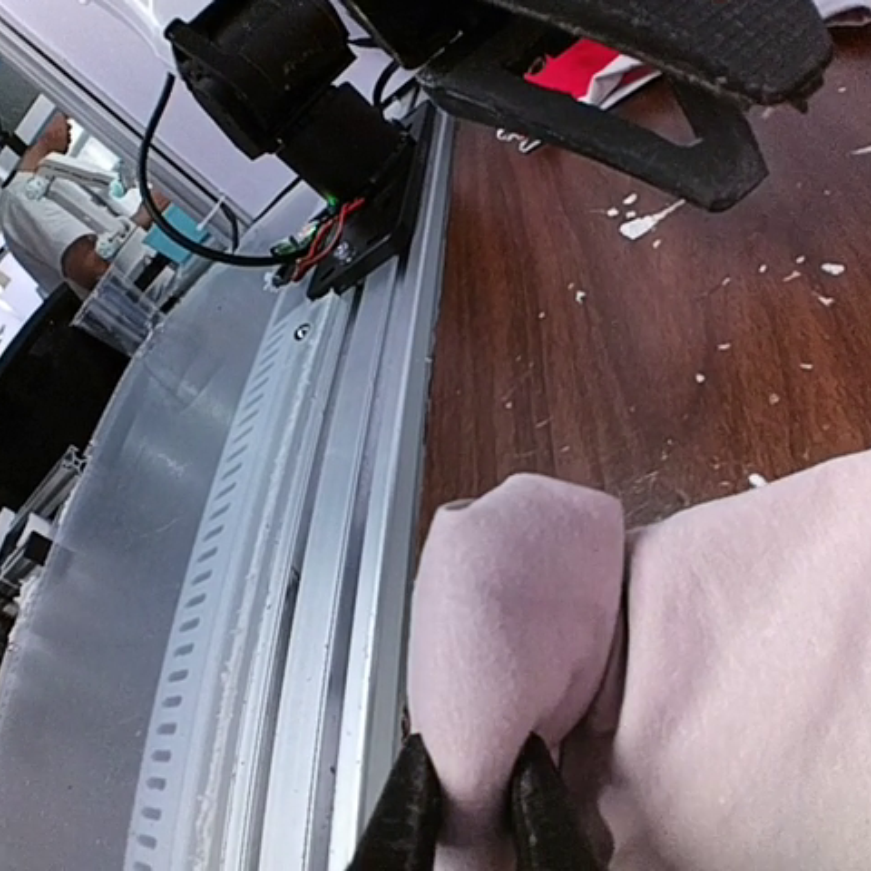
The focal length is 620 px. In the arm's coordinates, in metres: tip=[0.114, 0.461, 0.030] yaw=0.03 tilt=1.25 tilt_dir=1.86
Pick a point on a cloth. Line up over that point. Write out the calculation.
Cloth: pixel (804, 688)
Spot straight below the gripper: (477, 762)
Offset right in the image: about 0.052 m
Offset up in the image: about 0.000 m
Image right, in the arm's axes = (cos(yaw), sin(yaw)) = (cos(0.03), sin(0.03)) = (1.000, 0.030)
Image up, in the arm's axes = (-sin(yaw), cos(yaw)) = (-0.030, 1.000)
Move = offset right * image right + offset up * image up = 0.052 * (1.000, 0.030) + 0.000 * (-0.030, 1.000) = (0.052, 0.002) m
New position = tip + move = (0.114, 0.461) + (0.052, 0.002) = (0.166, 0.463) m
Length of the move = sqrt(0.052^2 + 0.002^2) = 0.052 m
Already lined up (within 0.02 m)? 0.052 >= 0.02, so no
